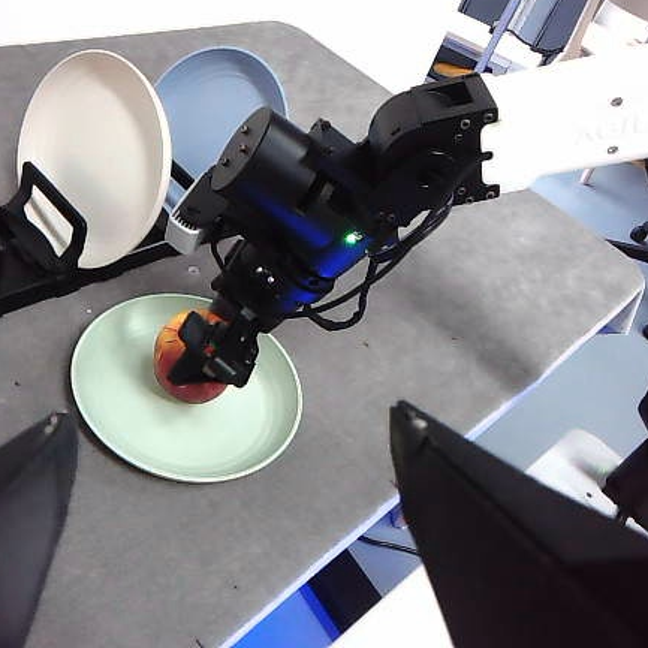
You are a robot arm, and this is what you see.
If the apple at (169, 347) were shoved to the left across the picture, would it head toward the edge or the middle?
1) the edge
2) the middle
1
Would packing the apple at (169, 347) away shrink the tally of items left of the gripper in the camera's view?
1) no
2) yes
2
